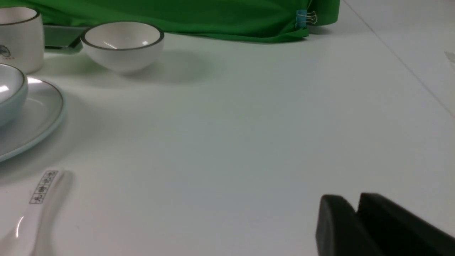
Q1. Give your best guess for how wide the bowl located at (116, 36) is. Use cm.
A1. Approximately 10.3 centimetres

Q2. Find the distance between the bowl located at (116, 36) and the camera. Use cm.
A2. Approximately 49.5 centimetres

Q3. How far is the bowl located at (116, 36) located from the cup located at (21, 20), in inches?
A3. Approximately 4.9 inches

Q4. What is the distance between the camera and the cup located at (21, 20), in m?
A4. Approximately 0.450 metres

